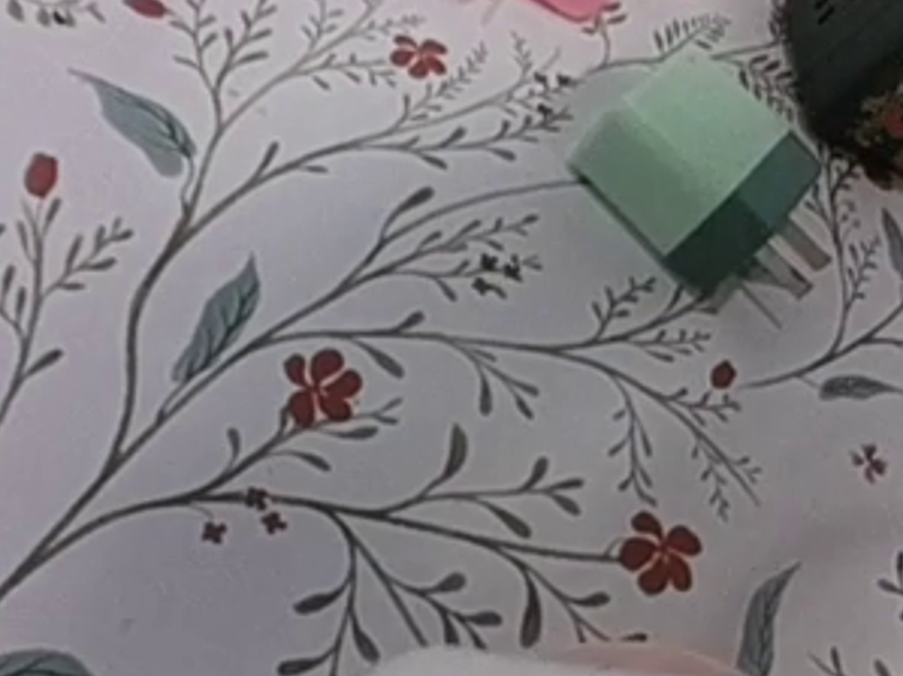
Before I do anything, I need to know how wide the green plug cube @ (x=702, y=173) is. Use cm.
Maybe 4.4 centimetres.
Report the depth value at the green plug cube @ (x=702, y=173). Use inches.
I'd say 8.3 inches.
